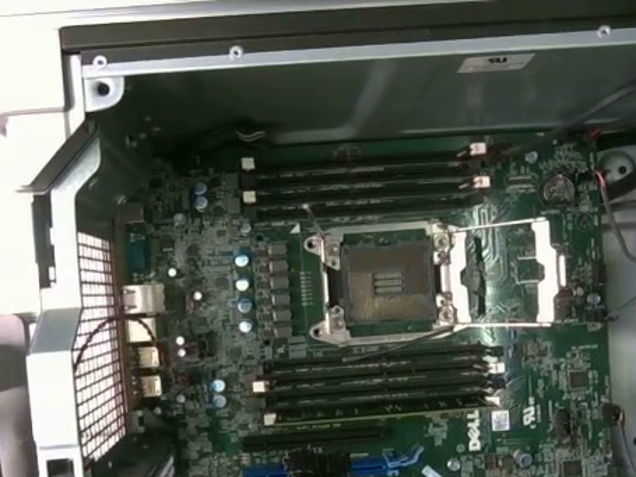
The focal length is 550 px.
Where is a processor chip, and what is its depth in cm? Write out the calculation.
Position in the image: (389, 279)
Opposite edges: (343, 284), (434, 280)
Span in pixels = √((434 - 343)² + (284 - 280)²) = 91 px
Real span ≈ 5.8 cm
Distance = focal length × real span / span in pixels = 550 × 5.8 / 91 = 35.1 cm
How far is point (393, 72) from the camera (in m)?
0.244
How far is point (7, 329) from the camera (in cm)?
36.4
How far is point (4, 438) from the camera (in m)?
0.366
